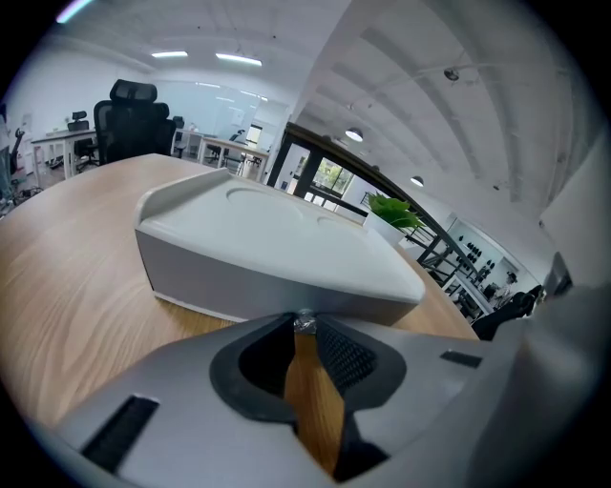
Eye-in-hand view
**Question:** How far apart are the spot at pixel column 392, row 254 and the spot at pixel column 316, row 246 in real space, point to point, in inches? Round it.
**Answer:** Somewhere around 4 inches.

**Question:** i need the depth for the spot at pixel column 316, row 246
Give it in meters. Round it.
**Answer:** The depth is 0.13 meters.

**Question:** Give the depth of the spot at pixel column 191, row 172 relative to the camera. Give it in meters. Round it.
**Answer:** It's roughly 0.33 meters from the lens.

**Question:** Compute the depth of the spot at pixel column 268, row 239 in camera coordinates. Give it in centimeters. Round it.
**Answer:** Close to 10 centimeters.

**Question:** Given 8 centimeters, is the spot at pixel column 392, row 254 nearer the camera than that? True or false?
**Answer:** False.

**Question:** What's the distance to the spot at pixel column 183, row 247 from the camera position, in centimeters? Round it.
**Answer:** Depth: 6 centimeters.

